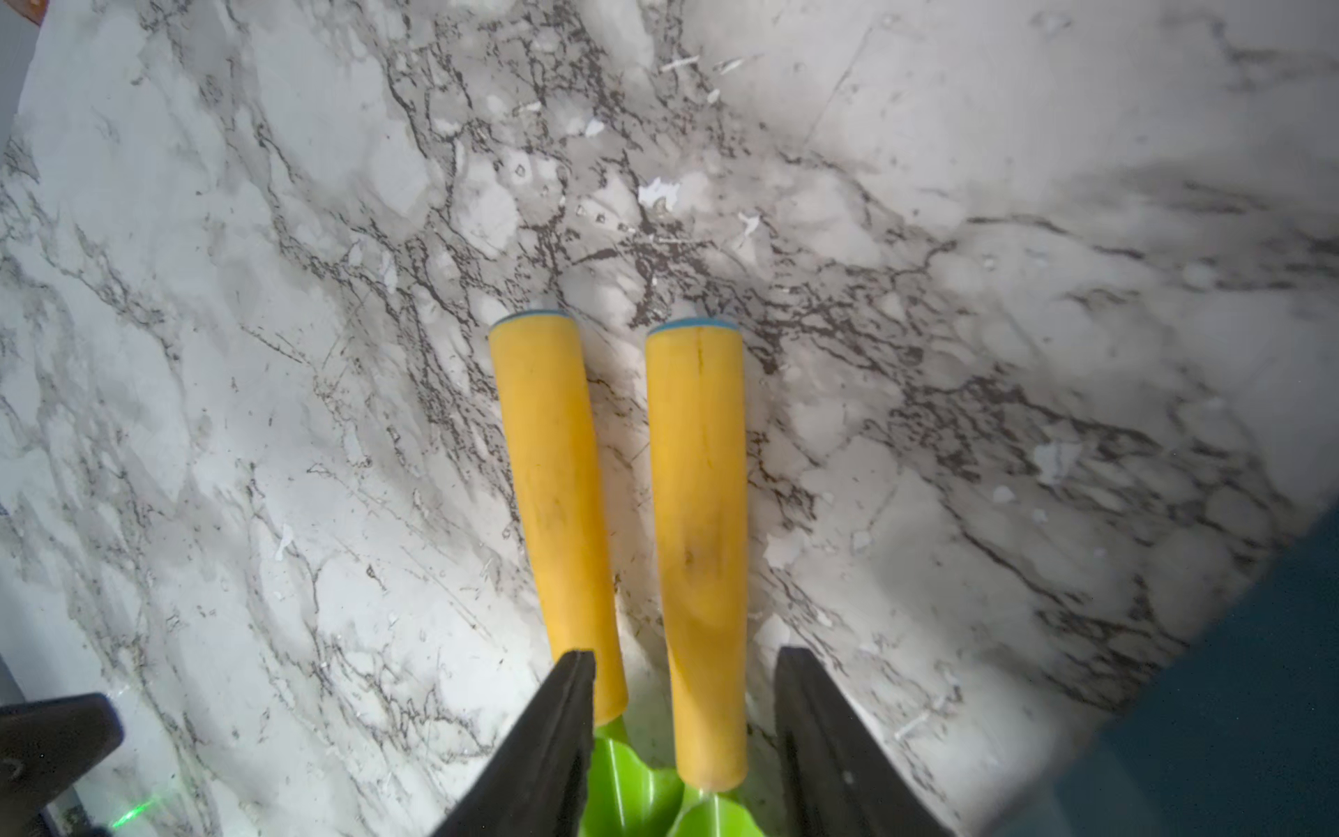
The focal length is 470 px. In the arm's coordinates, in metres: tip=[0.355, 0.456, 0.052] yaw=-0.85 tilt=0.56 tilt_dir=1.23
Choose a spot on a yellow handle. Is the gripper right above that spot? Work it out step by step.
Yellow handle: at (532, 341)
Spot straight below the gripper: (694, 647)
Error right in the picture ≈ -0.043 m
Error up in the picture ≈ 0.068 m
Picture right, in the arm's axes = (cos(yaw), sin(yaw)) = (cos(-0.85), sin(-0.85)) = (0.660, -0.751)
Picture up, in the arm's axes = (-sin(yaw), cos(yaw)) = (0.751, 0.660)
Move = error right × picture right + error up × picture up = -0.043 × (0.660, -0.751) + 0.068 × (0.751, 0.660) = (0.023, 0.077) m
Target = tip + move = (0.355, 0.456) + (0.023, 0.077) = (0.378, 0.533) m
Length of the move = √(0.023² + 0.077²) = 0.080 m
Lined up (within 0.02 m)? 0.080 ≥ 0.02, so no
